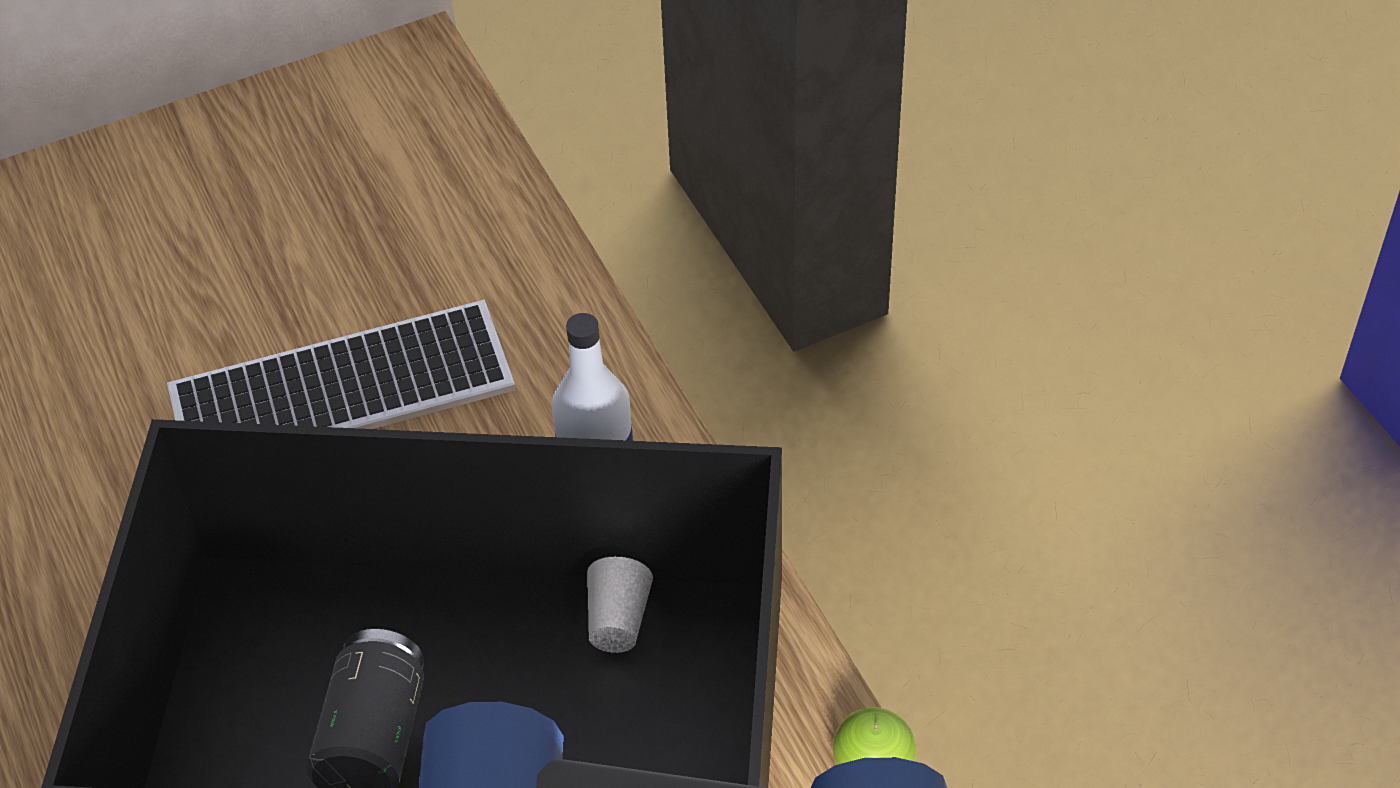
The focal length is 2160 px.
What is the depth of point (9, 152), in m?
2.593
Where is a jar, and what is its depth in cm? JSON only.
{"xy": [368, 712], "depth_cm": 192.4}
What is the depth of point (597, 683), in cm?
211.0
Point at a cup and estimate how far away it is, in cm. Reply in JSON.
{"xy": [616, 602], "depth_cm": 209.8}
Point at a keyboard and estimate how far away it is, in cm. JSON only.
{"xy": [358, 376], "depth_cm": 234.9}
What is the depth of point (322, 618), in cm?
216.6
